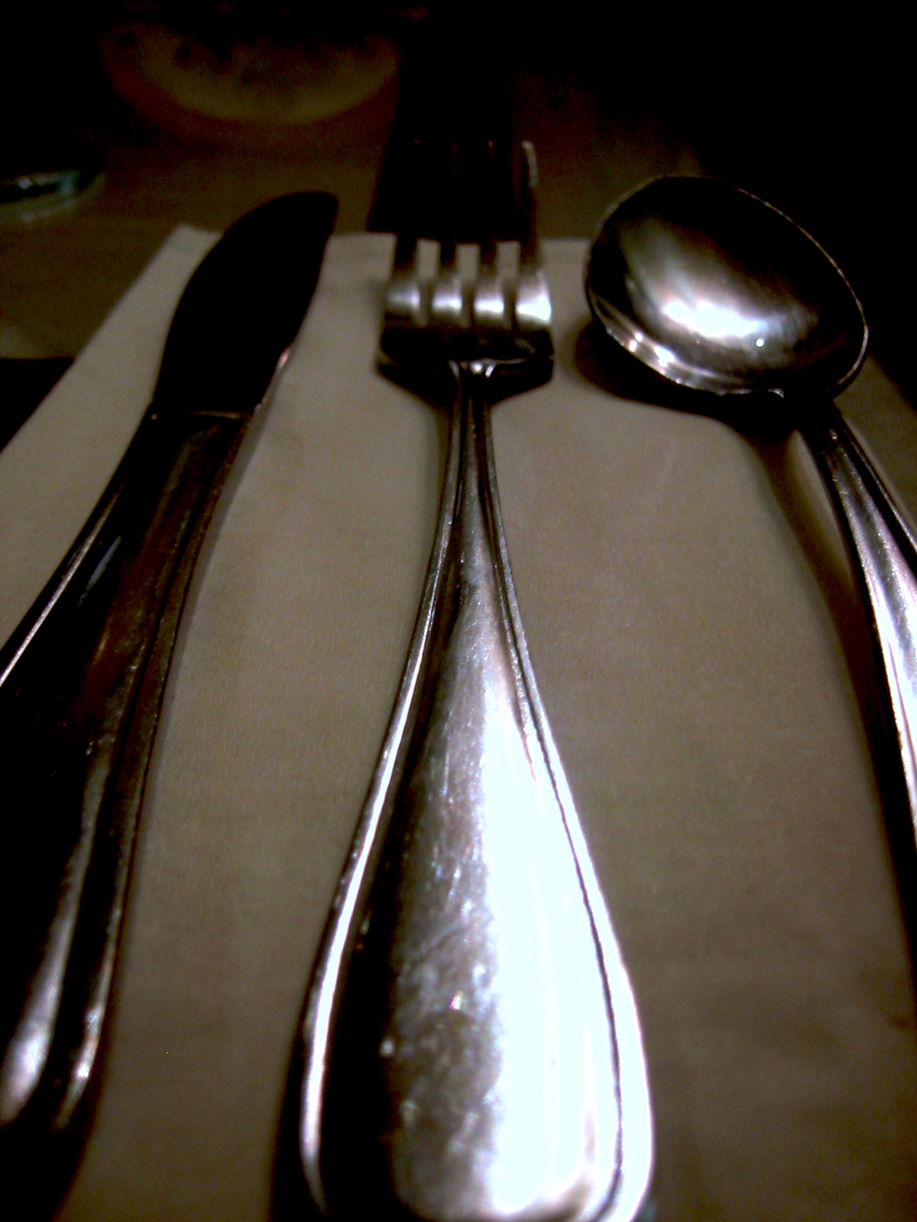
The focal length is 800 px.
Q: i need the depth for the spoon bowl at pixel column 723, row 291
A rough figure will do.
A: The camera is 123 mm from the spoon bowl at pixel column 723, row 291.
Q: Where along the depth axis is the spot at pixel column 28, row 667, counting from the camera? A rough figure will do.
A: Looks like 77 mm.
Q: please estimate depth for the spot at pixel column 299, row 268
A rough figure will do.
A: It's roughly 126 mm from the lens.
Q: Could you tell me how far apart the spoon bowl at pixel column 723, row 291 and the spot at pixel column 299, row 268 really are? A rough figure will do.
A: Around 66 mm.
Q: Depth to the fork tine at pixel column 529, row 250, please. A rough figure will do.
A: Approximately 130 mm.
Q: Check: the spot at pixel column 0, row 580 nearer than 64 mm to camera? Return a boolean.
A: False
